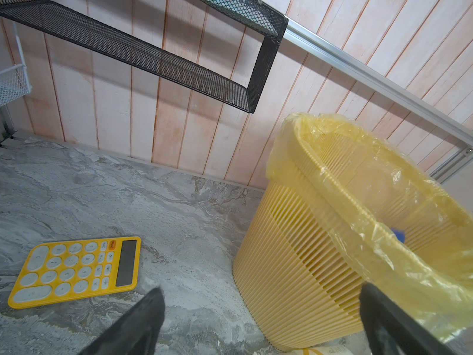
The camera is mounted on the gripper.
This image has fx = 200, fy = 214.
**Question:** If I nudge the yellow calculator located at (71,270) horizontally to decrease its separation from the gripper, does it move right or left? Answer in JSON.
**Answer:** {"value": "right"}

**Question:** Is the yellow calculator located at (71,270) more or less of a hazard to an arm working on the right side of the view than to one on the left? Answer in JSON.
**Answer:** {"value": "less"}

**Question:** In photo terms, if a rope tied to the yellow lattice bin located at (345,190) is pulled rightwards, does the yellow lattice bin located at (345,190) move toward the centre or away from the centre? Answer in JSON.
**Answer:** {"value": "away from the centre"}

